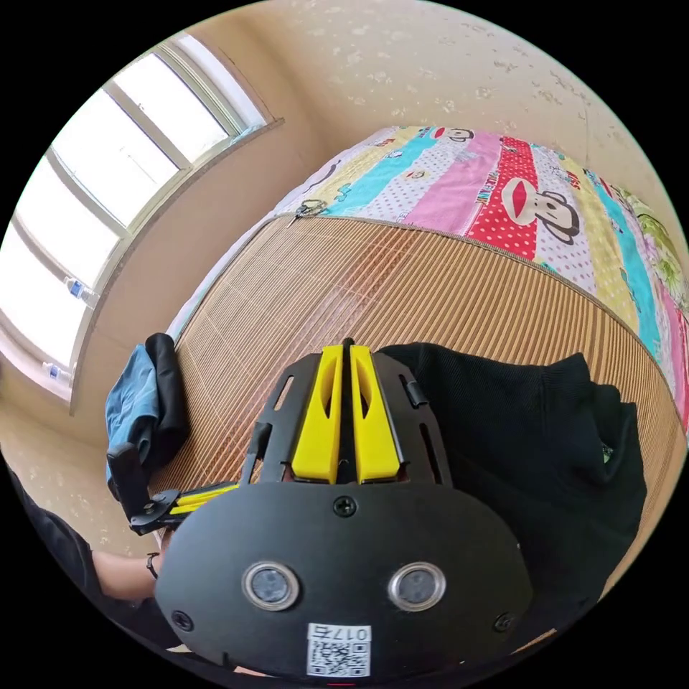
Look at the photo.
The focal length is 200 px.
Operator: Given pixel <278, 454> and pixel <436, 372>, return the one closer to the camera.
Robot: Pixel <278, 454>.
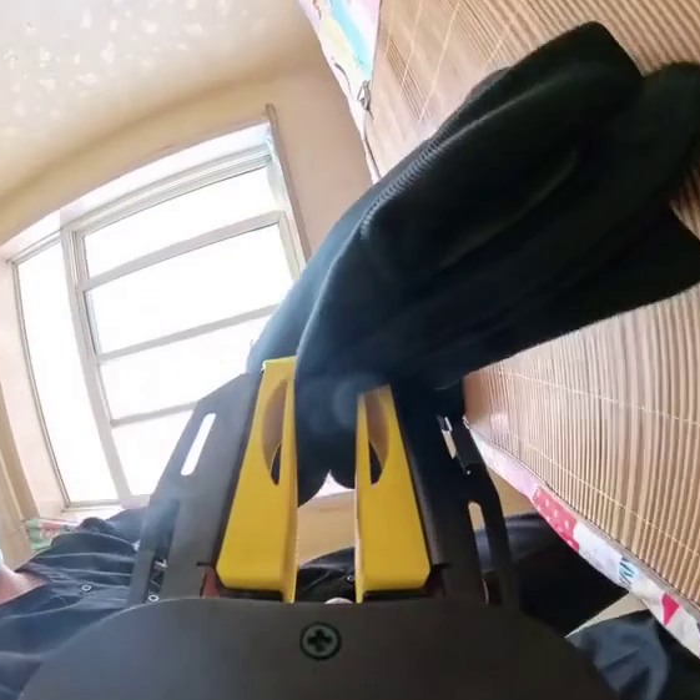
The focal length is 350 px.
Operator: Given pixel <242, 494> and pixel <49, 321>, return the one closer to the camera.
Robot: Pixel <242, 494>.
